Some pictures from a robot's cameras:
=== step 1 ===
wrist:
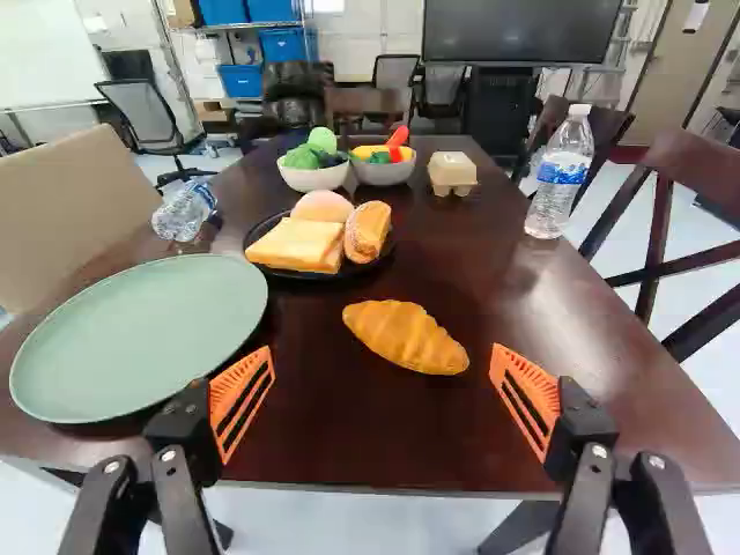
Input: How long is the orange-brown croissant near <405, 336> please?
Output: around 13.8 cm
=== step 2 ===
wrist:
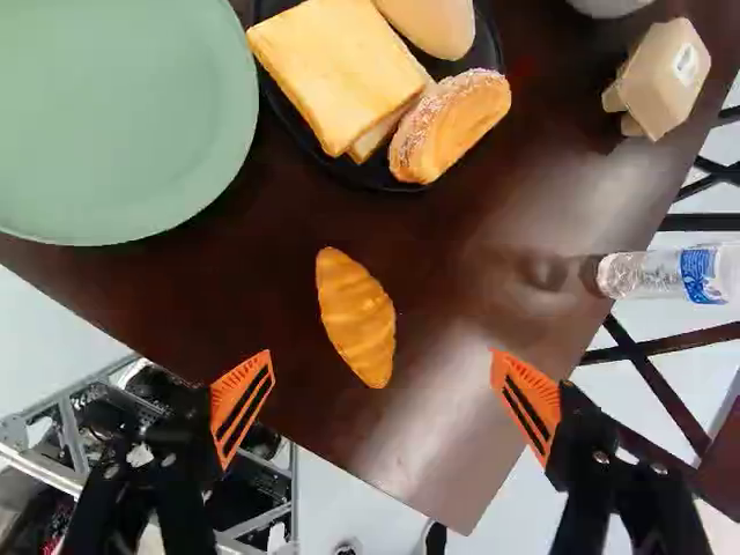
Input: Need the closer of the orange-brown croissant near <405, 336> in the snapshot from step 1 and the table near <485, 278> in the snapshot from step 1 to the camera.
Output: The orange-brown croissant is nearer.
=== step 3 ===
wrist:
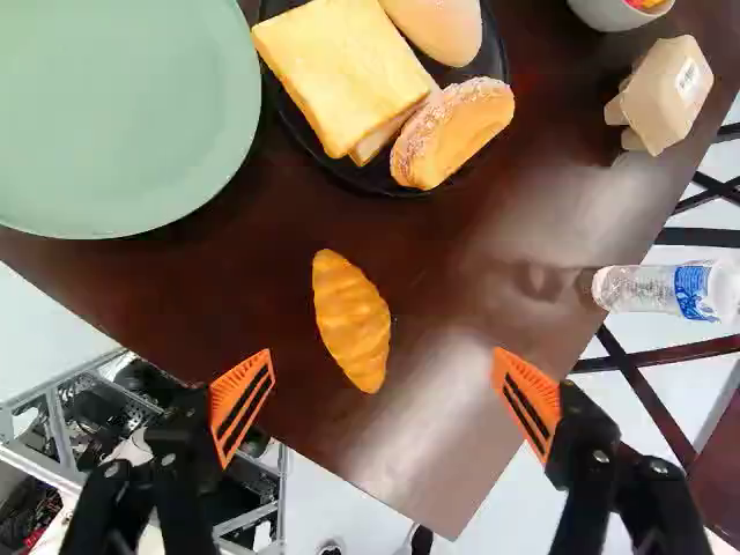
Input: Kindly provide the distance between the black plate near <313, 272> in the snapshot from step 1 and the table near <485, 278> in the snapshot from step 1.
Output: I'd say 24.3 cm.
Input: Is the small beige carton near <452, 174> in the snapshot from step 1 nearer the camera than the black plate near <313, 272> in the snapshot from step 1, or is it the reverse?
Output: Going with the black plate.
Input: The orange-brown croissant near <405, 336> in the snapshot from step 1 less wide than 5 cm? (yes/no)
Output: No
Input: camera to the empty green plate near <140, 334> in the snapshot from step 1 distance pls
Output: 31.1 cm or so.
